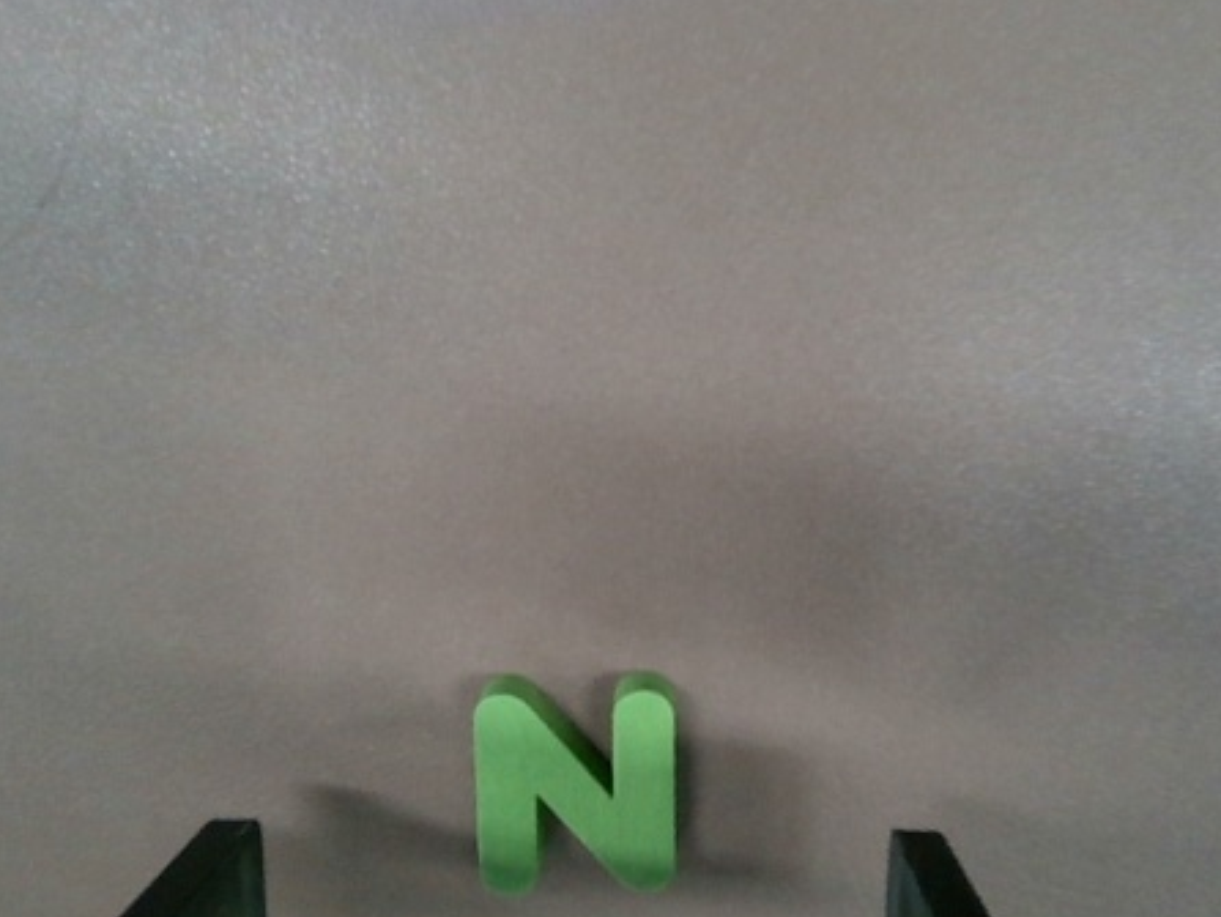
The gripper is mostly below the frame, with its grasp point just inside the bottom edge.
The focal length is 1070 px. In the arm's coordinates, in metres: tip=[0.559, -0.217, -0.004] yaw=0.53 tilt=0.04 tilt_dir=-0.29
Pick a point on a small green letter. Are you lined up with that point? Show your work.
Small green letter: pixel (540, 765)
Going straight down, the gripper lands at: (577, 868)
Error right in the image ≈ -0.005 m
Error up in the image ≈ 0.021 m
Image right, in the arm's axes = (cos(yaw), sin(yaw)) = (cos(0.53), sin(0.53)) = (0.863, 0.506)
Image up, in the arm's axes = (-sin(yaw), cos(yaw)) = (-0.506, 0.863)
Move = error right · image right + error up · image up = -0.005 · (0.863, 0.506) + 0.021 · (-0.506, 0.863) = (-0.015, 0.016) m
Target = tip + move = (0.559, -0.217) + (-0.015, 0.016) = (0.544, -0.201) m
Distance to move = √((-0.015)² + 0.016²) = 0.022 m
Lined up (within 0.02 m)? 0.022 ≥ 0.02, so no
